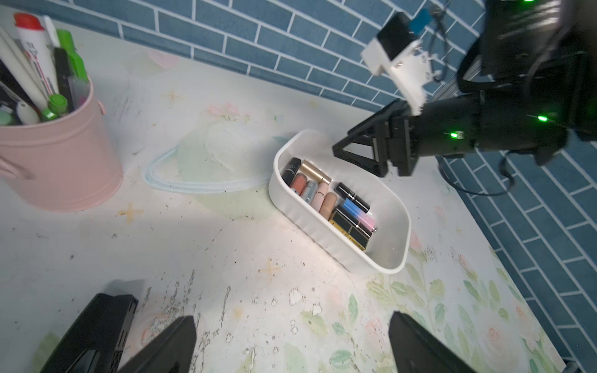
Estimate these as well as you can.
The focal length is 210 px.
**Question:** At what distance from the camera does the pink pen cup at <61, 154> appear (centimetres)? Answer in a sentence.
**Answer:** From the lens, the pink pen cup at <61, 154> is about 17.8 cm away.

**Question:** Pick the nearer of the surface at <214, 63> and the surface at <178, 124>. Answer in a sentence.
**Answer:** Comparing the surface at <214, 63> with the surface at <178, 124>, the nearer to the camera is the surface at <178, 124>.

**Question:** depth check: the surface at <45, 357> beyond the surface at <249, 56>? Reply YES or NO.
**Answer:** NO

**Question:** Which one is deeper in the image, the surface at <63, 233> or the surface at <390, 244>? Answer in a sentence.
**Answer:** Checking the surface at <390, 244> against the surface at <63, 233>, the farther from the camera turns out to be the surface at <390, 244>.

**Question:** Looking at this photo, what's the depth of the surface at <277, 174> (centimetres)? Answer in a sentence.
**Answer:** Relative to the camera, the surface at <277, 174> sits at a depth of 29.7 cm.

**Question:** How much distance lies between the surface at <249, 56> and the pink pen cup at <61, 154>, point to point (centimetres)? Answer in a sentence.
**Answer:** The distance of the surface at <249, 56> from the pink pen cup at <61, 154> is about 42.2 cm.

